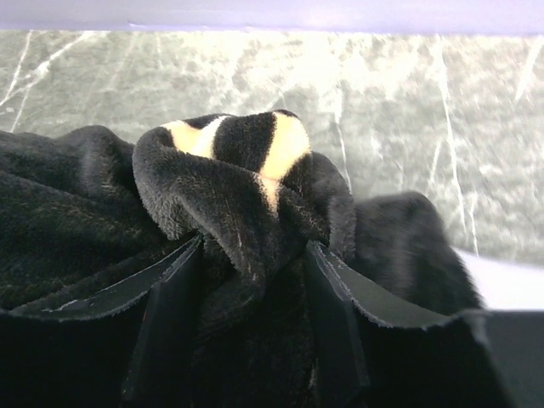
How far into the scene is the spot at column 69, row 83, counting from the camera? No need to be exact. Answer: About 13 inches.
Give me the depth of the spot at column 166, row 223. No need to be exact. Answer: About 6 inches from the camera.
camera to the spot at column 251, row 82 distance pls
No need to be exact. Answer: Around 13 inches.
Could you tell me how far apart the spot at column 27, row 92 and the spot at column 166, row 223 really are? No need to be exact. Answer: approx 12 inches
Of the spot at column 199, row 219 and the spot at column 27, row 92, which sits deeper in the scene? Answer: That's the spot at column 27, row 92.
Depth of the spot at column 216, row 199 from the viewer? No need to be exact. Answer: It's roughly 5 inches from the lens.
